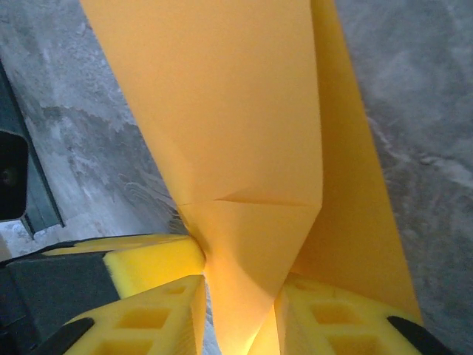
Query: How far from the tips of my gripper is the paper near (229, 110)? Reply in plain English.
Result: About 0.057 metres straight-line.
